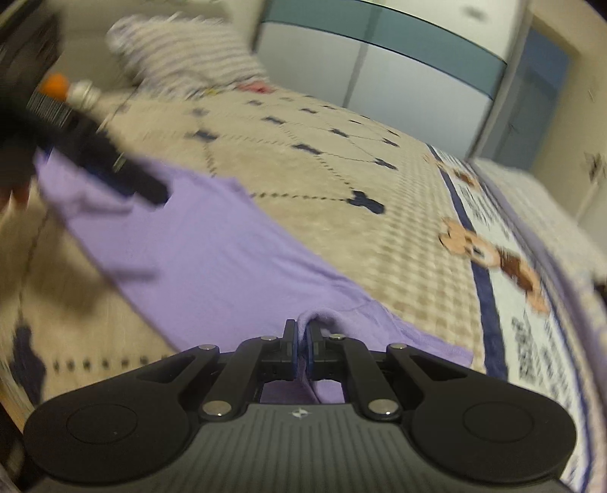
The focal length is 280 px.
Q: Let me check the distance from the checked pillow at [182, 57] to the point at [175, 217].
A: 84.1 centimeters
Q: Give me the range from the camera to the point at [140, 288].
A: 18.4 centimeters
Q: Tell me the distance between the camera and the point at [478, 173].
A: 102.0 centimeters
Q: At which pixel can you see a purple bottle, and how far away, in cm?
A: There isn't a purple bottle in this view.
